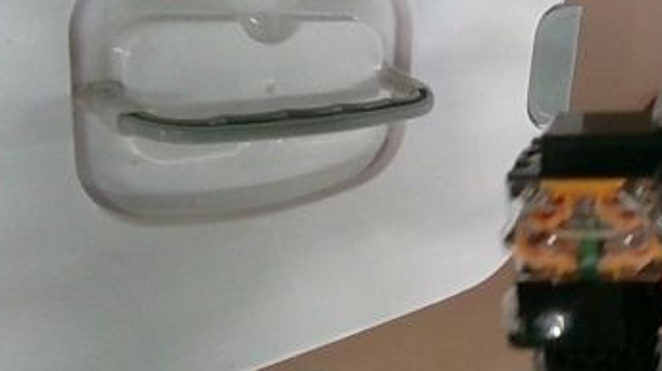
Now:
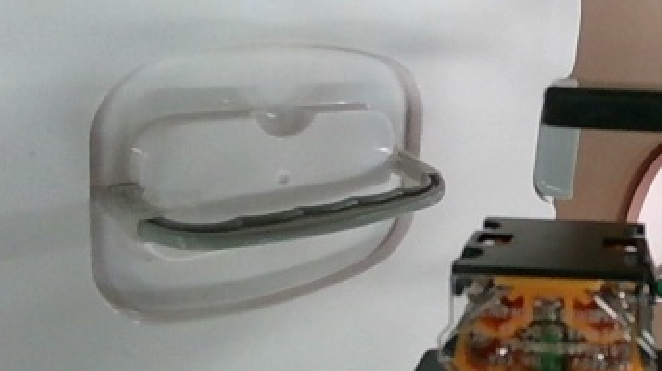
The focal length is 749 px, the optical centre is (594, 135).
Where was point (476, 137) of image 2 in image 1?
[468, 59]
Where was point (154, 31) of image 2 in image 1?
out of view
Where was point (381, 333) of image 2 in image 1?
[373, 253]
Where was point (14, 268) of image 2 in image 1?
out of view
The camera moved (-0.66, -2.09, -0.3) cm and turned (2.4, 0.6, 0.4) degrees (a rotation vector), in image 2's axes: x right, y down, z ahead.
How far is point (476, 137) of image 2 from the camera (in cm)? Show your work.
Same point in image 1: (468, 59)
Lens distortion: small
Without the rotation = (468, 59) rotated by (-2.4, -0.6, -0.4) degrees = (460, 91)
Shift in y = 91 − 137 = -46 px
Pixels from centre = 91 − 135 = -44 px
Depth = (focal length × move down − pixels from centre × move ahead) / shift = (749 × (-2.09) − (-44) × (-0.3)) / (-46) = (-1565.41 − 13.2) / (-46) = -1578.61 / (-46) = 34.3 cm
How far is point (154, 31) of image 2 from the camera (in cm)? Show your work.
Same point in image 1: out of view, so can't triangulate
Depth ≈ 22.4 cm
